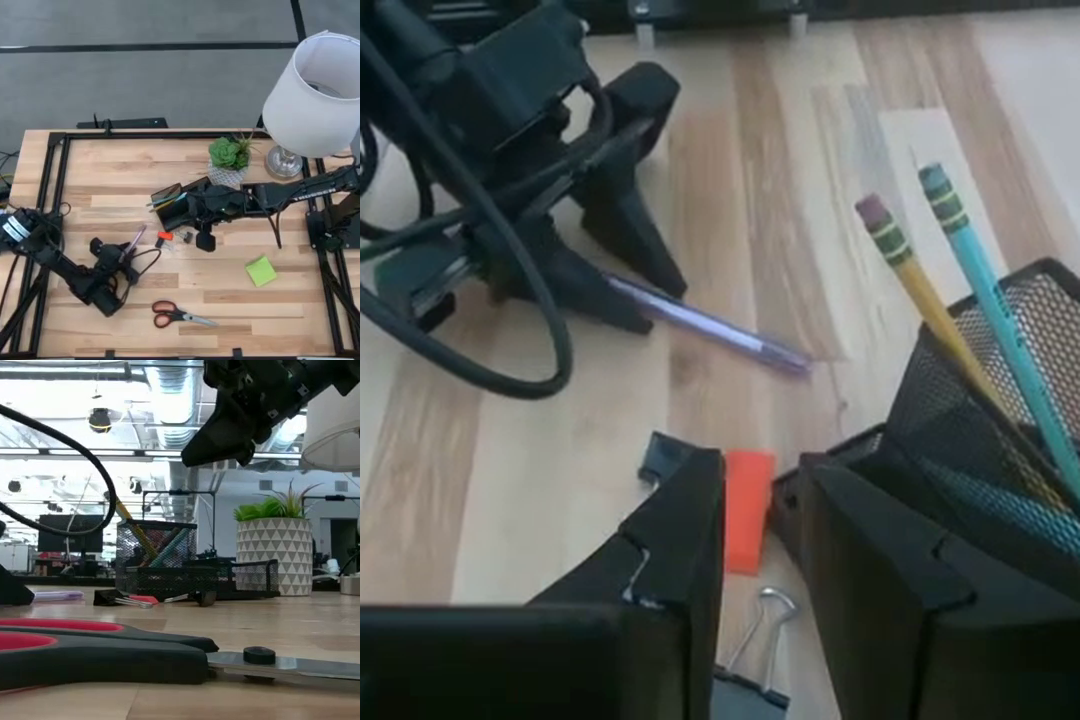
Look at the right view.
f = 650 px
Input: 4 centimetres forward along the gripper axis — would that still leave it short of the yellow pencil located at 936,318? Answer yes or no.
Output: yes
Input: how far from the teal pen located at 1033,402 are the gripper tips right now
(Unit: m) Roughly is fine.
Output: 0.12 metres
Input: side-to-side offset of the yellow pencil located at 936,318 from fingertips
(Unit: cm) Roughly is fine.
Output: 6 centimetres right
